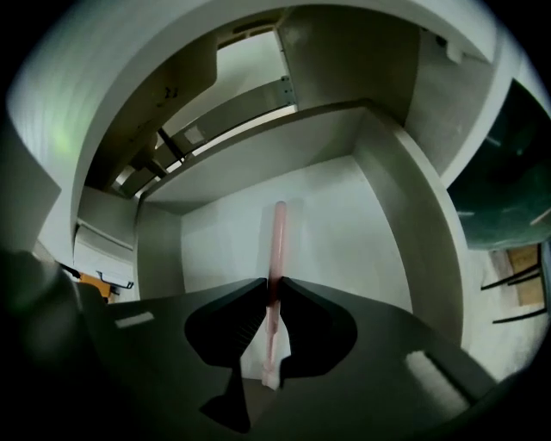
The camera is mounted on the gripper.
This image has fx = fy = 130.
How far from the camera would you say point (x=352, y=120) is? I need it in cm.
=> about 8.1cm
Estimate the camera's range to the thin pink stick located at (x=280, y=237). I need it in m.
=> about 0.111m
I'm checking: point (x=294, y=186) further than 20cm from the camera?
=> no
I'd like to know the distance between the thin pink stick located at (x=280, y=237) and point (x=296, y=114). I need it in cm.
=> about 9.9cm
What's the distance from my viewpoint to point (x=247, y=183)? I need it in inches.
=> about 5.1in
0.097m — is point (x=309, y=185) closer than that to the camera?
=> no
